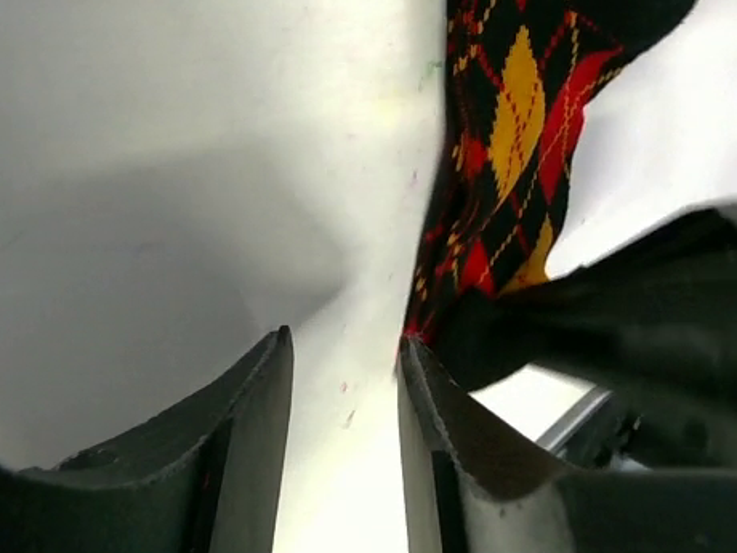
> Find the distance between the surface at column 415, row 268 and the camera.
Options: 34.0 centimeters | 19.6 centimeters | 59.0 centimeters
19.6 centimeters
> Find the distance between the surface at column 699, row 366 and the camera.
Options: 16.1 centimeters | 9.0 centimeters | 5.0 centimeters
16.1 centimeters
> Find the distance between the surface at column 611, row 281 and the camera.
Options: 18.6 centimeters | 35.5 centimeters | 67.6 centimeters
18.6 centimeters
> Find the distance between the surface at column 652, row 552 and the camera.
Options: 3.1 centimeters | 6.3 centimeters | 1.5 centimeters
3.1 centimeters
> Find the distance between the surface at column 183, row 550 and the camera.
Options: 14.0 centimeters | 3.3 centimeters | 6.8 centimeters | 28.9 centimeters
6.8 centimeters
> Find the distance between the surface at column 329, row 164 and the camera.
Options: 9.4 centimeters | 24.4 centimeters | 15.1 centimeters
15.1 centimeters
